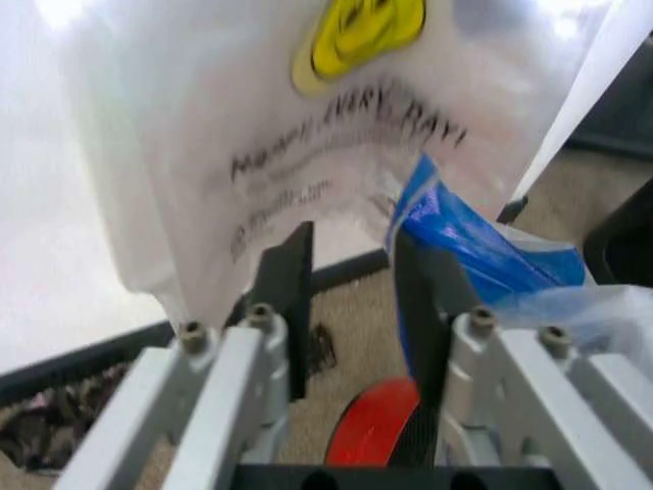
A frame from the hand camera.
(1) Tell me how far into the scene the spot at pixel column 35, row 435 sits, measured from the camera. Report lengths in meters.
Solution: approx. 0.38 meters
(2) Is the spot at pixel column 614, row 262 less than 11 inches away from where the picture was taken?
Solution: no
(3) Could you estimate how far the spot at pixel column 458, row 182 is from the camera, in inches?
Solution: approx. 11 inches
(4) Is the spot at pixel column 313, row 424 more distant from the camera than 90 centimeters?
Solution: no
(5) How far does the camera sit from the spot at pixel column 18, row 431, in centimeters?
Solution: approx. 38 centimeters
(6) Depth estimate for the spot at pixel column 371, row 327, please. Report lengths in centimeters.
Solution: approx. 54 centimeters
